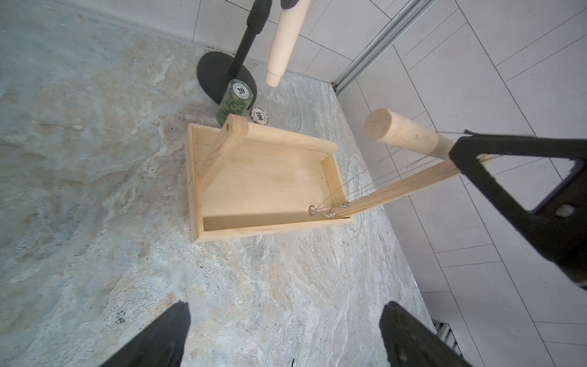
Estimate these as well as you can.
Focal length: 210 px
Query: Straight-line distance, the point at (413, 147) to the point at (330, 117) (inches)? Round it.
Result: Around 18 inches.
Query: dist the point at (169, 277) to the point at (309, 270) (inches)? Round it.
Result: Best guess: 8 inches.
Query: I need to know if the point at (234, 106) is closer than 16 inches to the camera.
Result: Yes
Query: Which is nearer to the camera, would you say: the point at (413, 147) or the point at (309, 270)?
Result: The point at (413, 147) is in front.
Query: Along the viewing direction, how far away is the point at (330, 117) (inches)? Round it.
Result: Its depth is about 22 inches.
